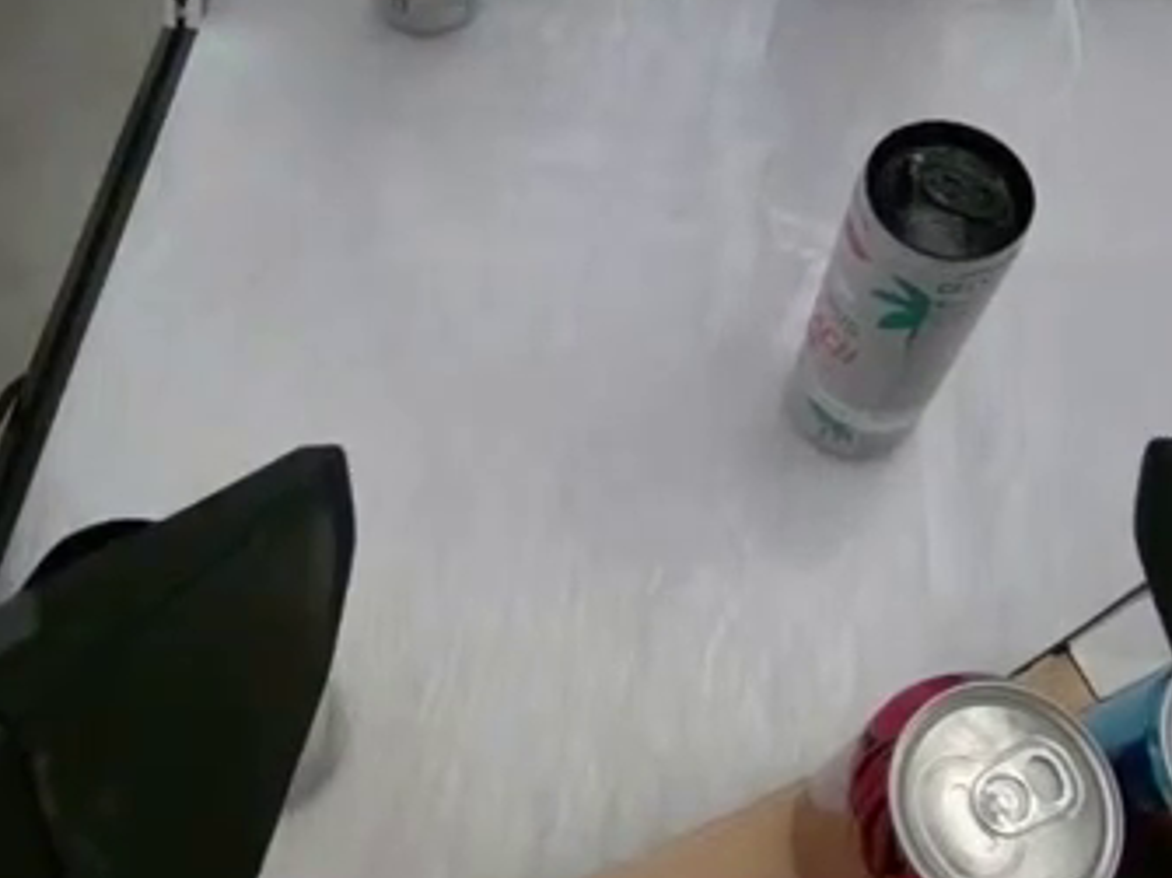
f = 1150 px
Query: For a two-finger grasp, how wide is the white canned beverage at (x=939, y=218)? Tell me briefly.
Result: Somewhere near 5 centimeters.
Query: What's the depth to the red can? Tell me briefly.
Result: 26 centimeters from the camera.
